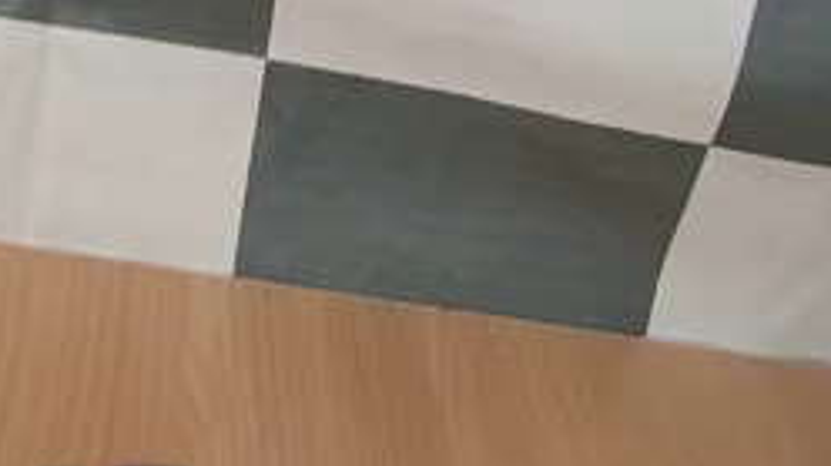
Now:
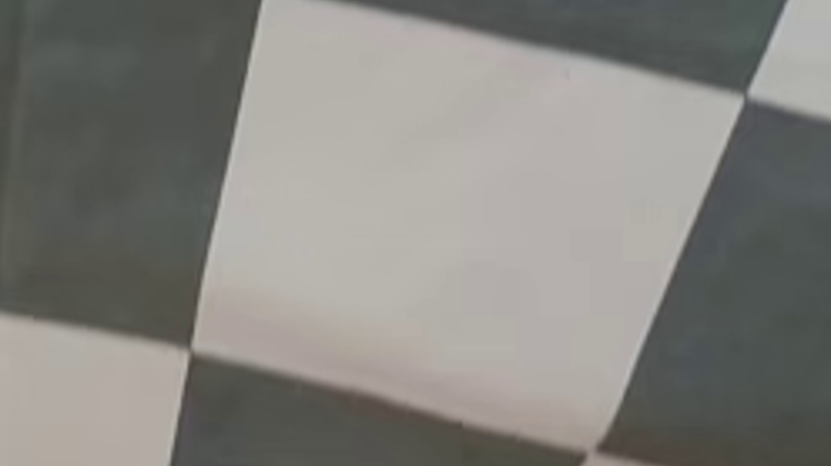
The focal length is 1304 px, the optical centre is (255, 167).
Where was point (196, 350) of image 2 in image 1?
[271, 57]
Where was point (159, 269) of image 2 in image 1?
out of view
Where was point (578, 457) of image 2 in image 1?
[695, 156]
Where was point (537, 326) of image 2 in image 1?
out of view
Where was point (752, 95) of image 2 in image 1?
out of view
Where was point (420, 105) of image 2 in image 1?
out of view
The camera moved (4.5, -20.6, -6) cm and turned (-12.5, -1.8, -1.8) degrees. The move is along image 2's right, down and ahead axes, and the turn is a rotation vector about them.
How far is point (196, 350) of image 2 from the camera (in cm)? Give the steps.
Match in image 1: (271, 57)
Lens distortion: small
Corrected for the turn = (271, 57) rotated by (12.5, 1.8, 1.8) degrees = (322, -239)
Parallax in y = -239 - 350 = -589 px
Pixels from centre = -239 - 167 = -406 px
Depth = (focal length * move down - pixels from centre * move ahead) / parallax = (1304 * (-20.6) - (-406) * (-6)) / (-589) = (-26862.4 - 2436) / (-589) = -29298.4 / (-589) = 49.7 cm
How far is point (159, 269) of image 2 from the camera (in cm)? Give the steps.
Match in image 1: out of view, so can't triangulate
Estimated depth ~ 47.8 cm
